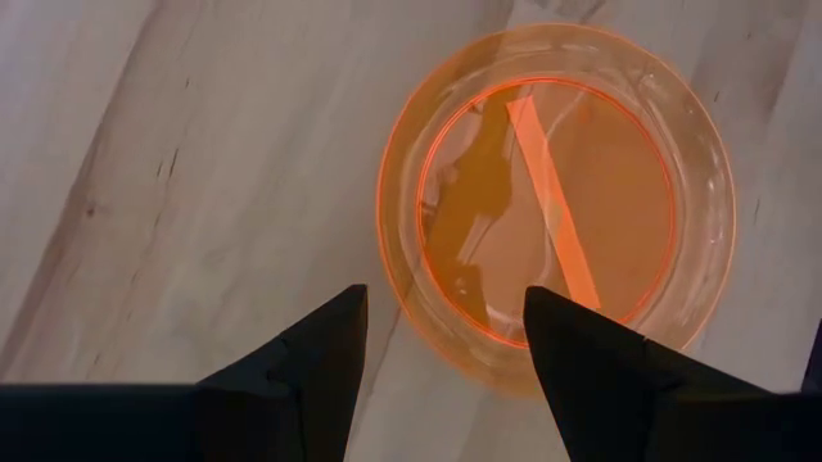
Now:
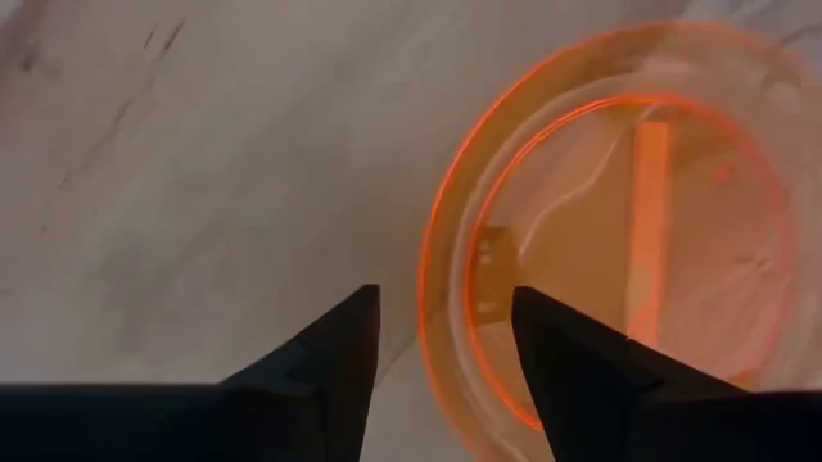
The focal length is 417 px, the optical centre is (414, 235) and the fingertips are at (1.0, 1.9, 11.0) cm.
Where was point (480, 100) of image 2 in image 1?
[387, 127]
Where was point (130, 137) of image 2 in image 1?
[166, 236]
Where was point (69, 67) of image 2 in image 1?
[116, 204]
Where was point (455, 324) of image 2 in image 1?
[427, 292]
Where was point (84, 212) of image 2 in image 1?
[152, 293]
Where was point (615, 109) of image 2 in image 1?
[486, 100]
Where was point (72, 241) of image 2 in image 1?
[151, 315]
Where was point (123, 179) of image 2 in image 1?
[171, 263]
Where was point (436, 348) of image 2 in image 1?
[420, 315]
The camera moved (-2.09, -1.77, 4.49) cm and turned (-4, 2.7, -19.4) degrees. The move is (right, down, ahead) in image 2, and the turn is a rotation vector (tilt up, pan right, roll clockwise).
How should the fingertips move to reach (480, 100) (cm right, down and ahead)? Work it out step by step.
Match in image 1: (387, 127)
Lens distortion: small
Without the rotation = (387, 127) rotated by (4, -2.7, 19.4) degrees = (410, 89)
Parallax in x = 410 − 480 = -70 px
Pixels from centre = 410 − 414 = -4 px
Depth = (focal length × move right − pixels from centre × move ahead) / parallax = (417 × (-2.09) − (-4) × 4.49) / (-70) = (-871.53 − (-17.96)) / (-70) = -853.57 / (-70) = 12.2 cm
Right of the camera = (x − centre x) × depth / focal length = (480 − 414) × 12.2 / 417 = 1.9 cm
Down from the camera = (y − centre y) × depth / focal length = (100 − 235) × 12.2 / 417 = -3.9 cm
From the fingertips = (right, down, depth) − fingertips = (1.9, -3.9, 12.2) − (1.0, 1.9, 11.0) = (0.9, -5.8, 1.2) cm
Between the fingers? no
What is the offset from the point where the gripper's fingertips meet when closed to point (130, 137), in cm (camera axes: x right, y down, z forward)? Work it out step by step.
Match in image 1: (166, 236)
Lens distortion: small
Without the rotation = (166, 236) rotated by (4, -2.7, 19.4) degrees = (156, 118)
Parallax in x = 156 − 130 = 26 px
Pixels from centre = 156 − 414 = -258 px
Depth = (focal length × move right − pixels from centre × move ahead) / parallax = (417 × (-2.09) − (-258) × 4.49) / 26 = (-871.53 − (-1158.42)) / 26 = 286.89 / 26 = 11.0 cm
Right of the camera = (x − centre x) × depth / focal length = (130 − 414) × 11.0 / 417 = -7.5 cm
Down from the camera = (y − centre y) × depth / focal length = (137 − 235) × 11.0 / 417 = -2.6 cm
From the fingertips = (right, down, depth) − fingertips = (-7.5, -2.6, 11.0) − (1.0, 1.9, 11.0) = (-8.5, -4.5, 0.0) cm
Between the fingers? no
